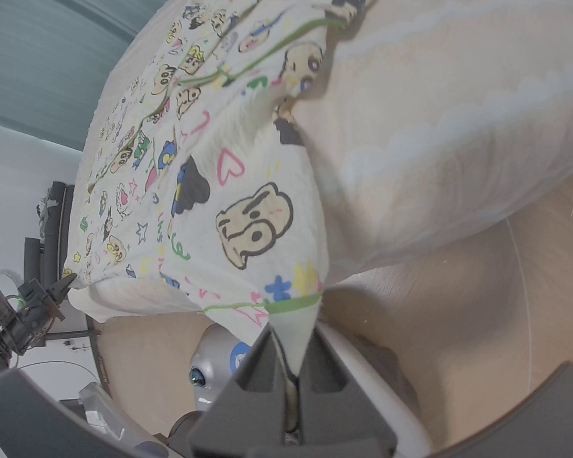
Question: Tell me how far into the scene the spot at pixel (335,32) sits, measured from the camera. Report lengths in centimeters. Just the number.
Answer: 9.3

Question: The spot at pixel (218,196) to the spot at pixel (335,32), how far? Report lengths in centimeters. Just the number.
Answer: 13.2

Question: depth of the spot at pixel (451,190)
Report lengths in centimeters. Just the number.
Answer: 8.4

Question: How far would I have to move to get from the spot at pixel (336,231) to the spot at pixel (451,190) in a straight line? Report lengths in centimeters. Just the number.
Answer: 6.6

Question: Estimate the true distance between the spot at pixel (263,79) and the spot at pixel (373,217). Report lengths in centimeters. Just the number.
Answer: 9.9

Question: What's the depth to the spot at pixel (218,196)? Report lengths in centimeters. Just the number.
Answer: 10.8

